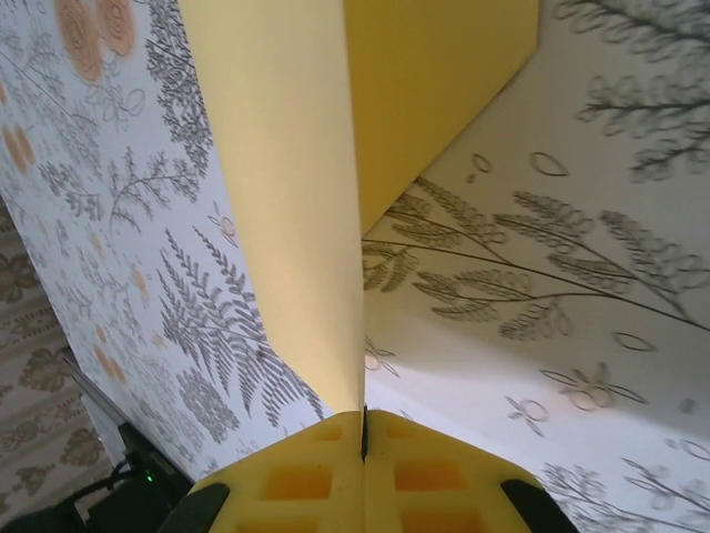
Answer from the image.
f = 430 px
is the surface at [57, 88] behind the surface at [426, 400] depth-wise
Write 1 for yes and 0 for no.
1
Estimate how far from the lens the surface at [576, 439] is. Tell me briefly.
Looks like 97 millimetres.
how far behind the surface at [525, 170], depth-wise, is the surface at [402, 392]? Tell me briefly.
It's 50 millimetres deeper.
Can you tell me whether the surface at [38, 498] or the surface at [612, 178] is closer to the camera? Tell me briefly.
Pretty sure it's the surface at [612, 178].
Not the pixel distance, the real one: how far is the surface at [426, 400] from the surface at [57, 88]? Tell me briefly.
Best guess: 247 millimetres.
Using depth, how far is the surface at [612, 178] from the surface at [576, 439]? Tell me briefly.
About 59 millimetres.
